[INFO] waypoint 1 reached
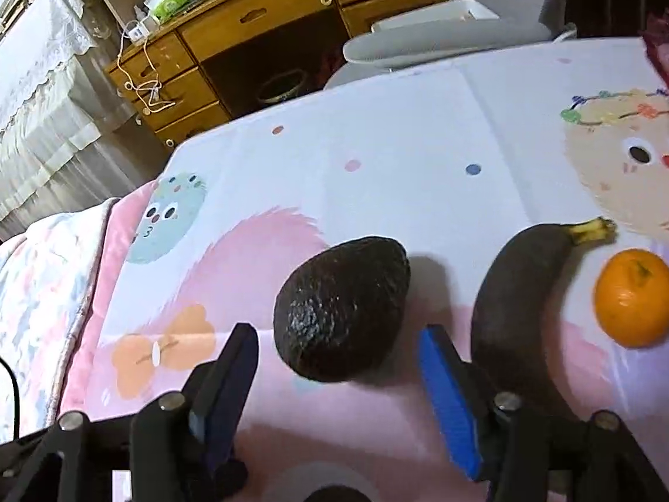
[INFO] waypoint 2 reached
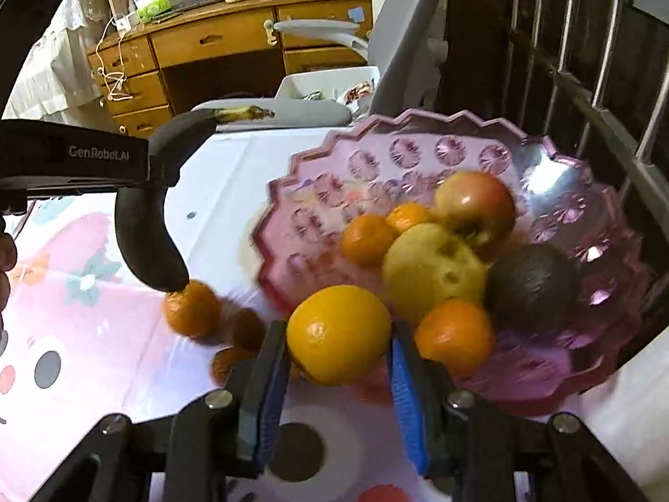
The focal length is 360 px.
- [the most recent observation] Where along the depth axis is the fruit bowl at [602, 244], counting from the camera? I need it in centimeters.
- 21.9 centimetres
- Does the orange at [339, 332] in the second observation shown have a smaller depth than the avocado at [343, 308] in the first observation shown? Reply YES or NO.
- YES
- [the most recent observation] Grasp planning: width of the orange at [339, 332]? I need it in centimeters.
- 3.4 centimetres
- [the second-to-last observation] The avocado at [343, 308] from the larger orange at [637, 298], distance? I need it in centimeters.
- 12.7 centimetres
